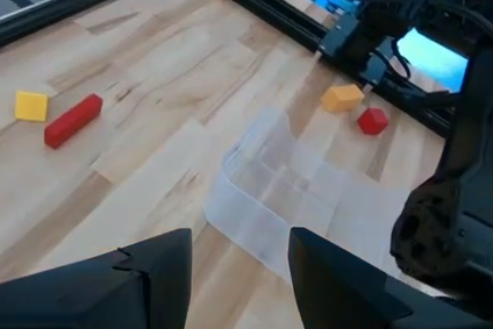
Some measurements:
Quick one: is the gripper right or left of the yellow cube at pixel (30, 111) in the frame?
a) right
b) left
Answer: a
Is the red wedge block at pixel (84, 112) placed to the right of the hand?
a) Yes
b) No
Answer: b
